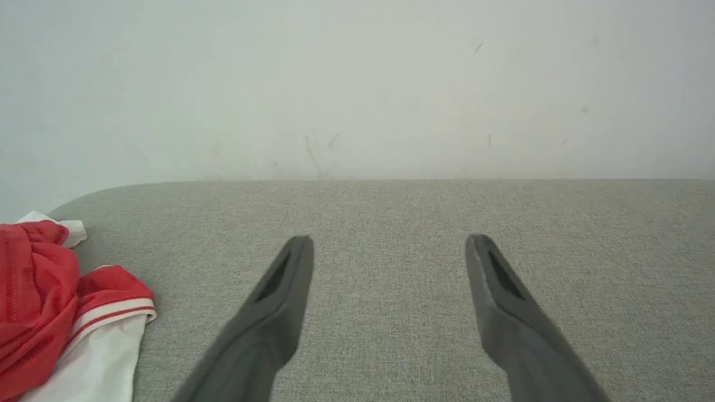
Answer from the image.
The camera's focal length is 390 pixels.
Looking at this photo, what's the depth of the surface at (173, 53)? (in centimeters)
53.8
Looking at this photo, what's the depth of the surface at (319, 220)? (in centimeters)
38.0
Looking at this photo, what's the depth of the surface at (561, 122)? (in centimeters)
51.9
